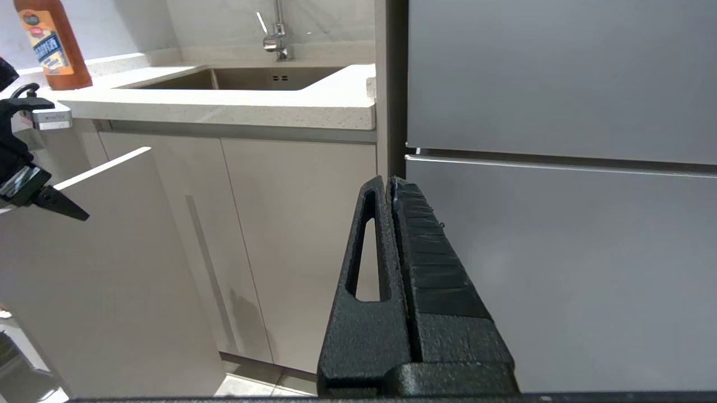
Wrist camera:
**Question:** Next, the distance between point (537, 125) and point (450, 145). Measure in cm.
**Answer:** 11.5 cm

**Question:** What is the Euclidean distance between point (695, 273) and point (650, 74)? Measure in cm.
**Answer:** 28.5 cm

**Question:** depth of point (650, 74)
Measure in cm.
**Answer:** 40.7 cm

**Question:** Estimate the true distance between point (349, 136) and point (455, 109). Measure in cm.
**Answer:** 20.0 cm

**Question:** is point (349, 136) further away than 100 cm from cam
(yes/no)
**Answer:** no

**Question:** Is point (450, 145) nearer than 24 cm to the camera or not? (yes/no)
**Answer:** no

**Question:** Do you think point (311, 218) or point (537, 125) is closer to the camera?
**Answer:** point (537, 125)

